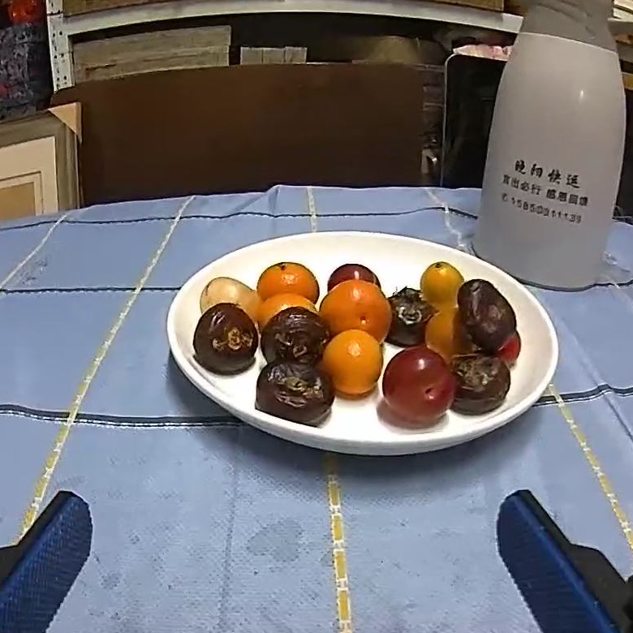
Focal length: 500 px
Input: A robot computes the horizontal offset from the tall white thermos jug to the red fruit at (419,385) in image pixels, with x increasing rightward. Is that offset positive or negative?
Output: negative
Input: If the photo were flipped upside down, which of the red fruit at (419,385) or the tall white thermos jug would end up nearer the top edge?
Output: the red fruit
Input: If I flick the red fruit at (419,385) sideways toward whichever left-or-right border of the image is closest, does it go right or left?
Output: right
